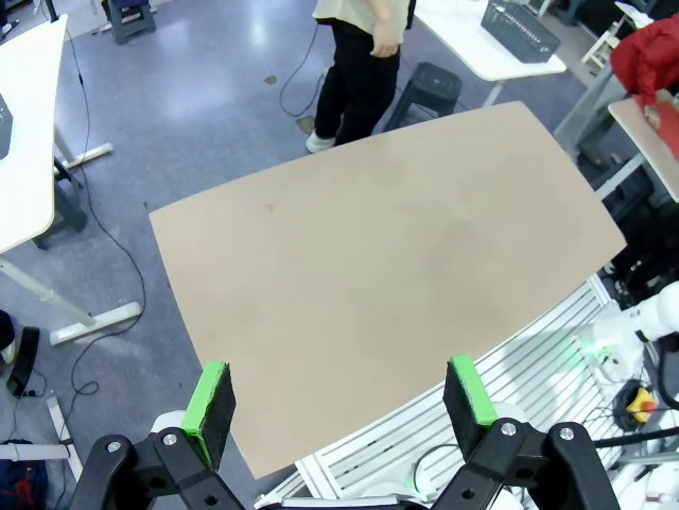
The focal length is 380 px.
front-most of the point at [640, 200], the tan table at pixel [371, 255]:
The tan table at pixel [371, 255]
front-most of the point at [230, 312], the point at [181, 92]:
The point at [230, 312]
front-most of the point at [357, 255], the point at [70, 378]:
The point at [357, 255]
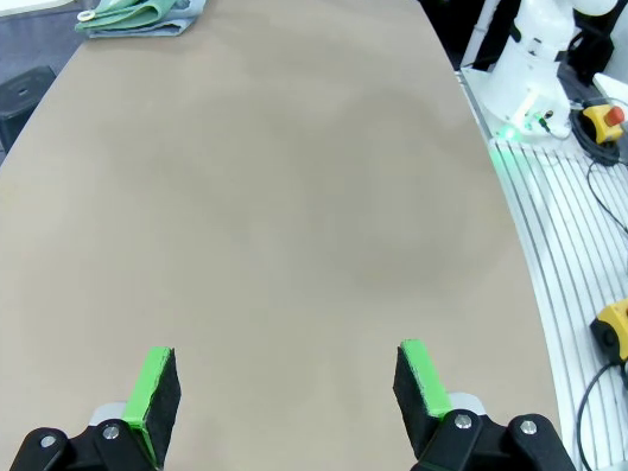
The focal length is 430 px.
front-most of the point at [452, 441], the point at [144, 243]:
The point at [452, 441]
front-most of the point at [245, 6], the point at [160, 40]:
The point at [160, 40]
front-most of the point at [329, 74], the point at [265, 383]:
The point at [265, 383]
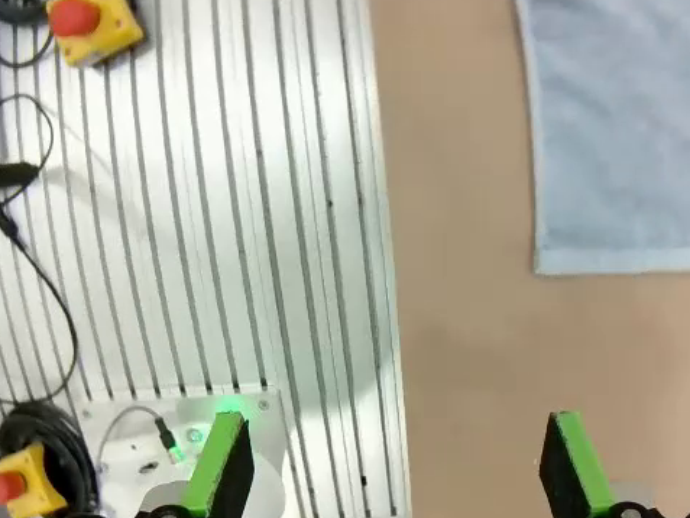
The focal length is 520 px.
front-most of the point at [326, 77], the point at [525, 426]:
The point at [525, 426]
front-most of the point at [333, 271], the point at [410, 152]:
The point at [410, 152]
front-most of the point at [320, 293], the point at [460, 246]:
The point at [460, 246]
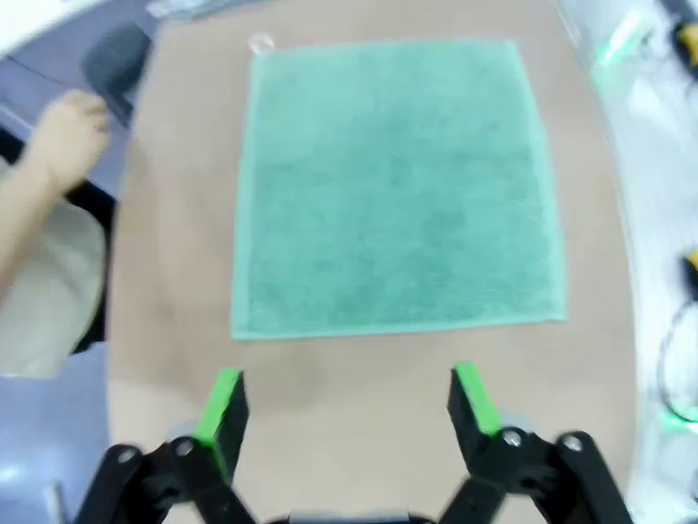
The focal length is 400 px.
front-most of the point at [164, 47], the green towel at pixel [392, 187]:
The green towel at pixel [392, 187]
front-most of the point at [122, 92], the point at [562, 243]:
The point at [562, 243]
